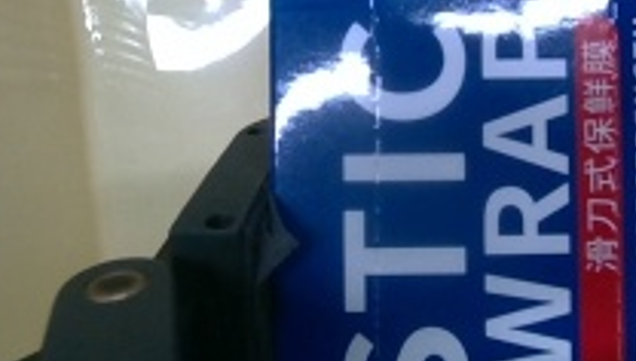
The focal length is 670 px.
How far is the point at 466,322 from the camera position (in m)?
0.08

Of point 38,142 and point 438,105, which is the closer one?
point 438,105

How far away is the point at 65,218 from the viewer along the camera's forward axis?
0.32 m

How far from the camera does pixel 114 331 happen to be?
0.07 meters

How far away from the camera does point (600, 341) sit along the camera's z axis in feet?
0.26

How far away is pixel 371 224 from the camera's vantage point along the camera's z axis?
0.08m

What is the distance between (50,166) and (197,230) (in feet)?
0.83

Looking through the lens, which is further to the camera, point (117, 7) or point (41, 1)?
point (117, 7)

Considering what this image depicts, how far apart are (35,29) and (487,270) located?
27.7cm

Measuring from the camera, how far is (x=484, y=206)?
0.08 metres

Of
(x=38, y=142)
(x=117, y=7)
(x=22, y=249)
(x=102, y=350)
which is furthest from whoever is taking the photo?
(x=117, y=7)

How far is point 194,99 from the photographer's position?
13.61 inches

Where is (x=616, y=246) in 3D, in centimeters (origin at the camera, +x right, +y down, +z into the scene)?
(3.7, 0.8, 7.9)

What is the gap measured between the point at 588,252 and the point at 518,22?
0.097 ft

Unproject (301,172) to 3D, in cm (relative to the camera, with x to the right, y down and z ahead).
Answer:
(-0.2, -0.1, 8.3)

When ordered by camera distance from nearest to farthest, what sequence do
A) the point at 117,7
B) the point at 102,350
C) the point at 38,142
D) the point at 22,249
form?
the point at 102,350 < the point at 22,249 < the point at 38,142 < the point at 117,7

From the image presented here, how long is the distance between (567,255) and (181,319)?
45 millimetres

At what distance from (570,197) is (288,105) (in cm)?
3.6

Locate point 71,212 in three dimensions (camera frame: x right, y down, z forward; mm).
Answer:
(-109, 13, 320)

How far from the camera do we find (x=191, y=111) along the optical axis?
1.136ft

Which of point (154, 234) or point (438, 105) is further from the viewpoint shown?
point (154, 234)

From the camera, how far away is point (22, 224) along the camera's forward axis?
278 millimetres

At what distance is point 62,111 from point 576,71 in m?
0.29
